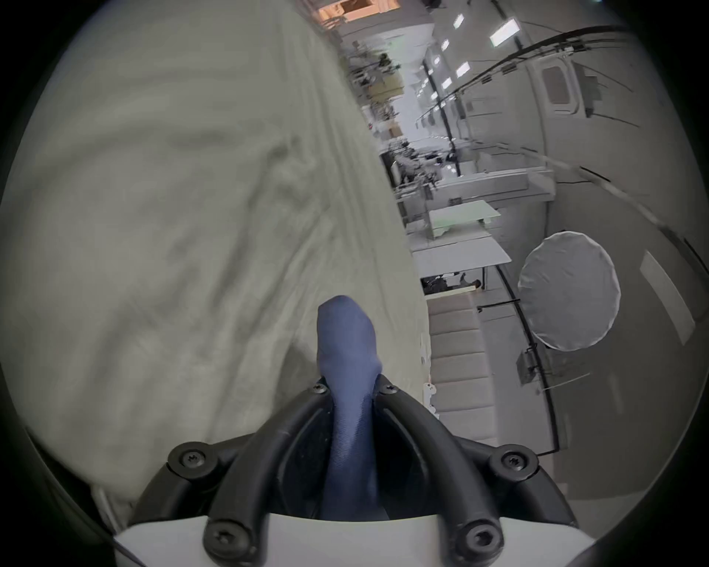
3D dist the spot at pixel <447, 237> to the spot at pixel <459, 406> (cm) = 361
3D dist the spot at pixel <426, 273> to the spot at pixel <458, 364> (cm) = 222
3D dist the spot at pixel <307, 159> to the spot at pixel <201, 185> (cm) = 15
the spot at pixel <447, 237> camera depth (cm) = 384
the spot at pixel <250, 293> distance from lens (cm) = 12
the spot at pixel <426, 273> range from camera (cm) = 308
